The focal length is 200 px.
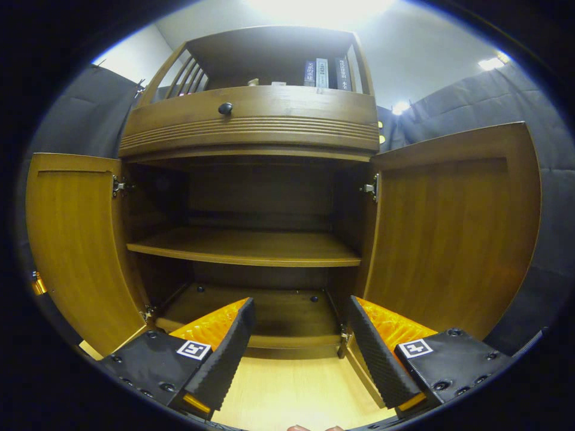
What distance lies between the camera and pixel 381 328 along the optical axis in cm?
8.4

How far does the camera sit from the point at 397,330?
76mm

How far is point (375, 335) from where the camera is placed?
0.076 meters

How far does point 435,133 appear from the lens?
2.322 feet

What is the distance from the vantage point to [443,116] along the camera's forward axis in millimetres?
618

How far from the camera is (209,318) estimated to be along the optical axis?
10.0 cm

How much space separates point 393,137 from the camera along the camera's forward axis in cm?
96.0
